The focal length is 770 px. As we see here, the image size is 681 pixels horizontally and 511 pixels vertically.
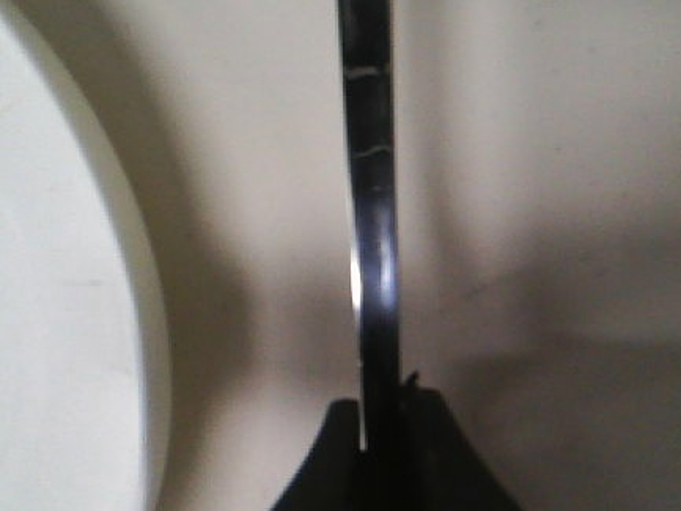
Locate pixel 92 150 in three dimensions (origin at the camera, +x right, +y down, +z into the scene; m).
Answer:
(-0.043, -0.018, 0.137)

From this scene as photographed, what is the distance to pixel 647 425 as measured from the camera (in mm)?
120

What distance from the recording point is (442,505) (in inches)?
3.23

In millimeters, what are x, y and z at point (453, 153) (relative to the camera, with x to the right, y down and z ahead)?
(18, -16, 122)

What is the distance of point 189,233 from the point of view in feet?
0.457

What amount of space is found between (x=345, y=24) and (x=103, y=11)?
5.3 centimetres

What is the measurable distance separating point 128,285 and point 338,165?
1.72 inches

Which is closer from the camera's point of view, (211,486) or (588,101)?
(588,101)

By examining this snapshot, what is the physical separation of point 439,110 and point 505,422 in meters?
0.052

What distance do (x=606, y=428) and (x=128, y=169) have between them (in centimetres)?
9.3

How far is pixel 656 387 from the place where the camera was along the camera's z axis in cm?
11.9

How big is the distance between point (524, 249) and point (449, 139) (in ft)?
0.069

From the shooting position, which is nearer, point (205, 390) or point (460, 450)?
point (460, 450)

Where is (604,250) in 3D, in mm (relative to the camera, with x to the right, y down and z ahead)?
(40, -1, 117)

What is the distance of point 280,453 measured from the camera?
14.1 cm

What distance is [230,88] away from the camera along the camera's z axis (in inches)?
5.14

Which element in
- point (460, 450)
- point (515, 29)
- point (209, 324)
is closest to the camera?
point (460, 450)

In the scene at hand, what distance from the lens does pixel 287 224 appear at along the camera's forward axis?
0.132 metres

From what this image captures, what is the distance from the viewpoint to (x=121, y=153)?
142 mm

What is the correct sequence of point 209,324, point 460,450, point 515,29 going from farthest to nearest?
point 209,324, point 515,29, point 460,450

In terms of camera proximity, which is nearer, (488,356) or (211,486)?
(488,356)

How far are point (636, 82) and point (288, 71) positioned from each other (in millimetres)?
54

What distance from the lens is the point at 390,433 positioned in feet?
0.332
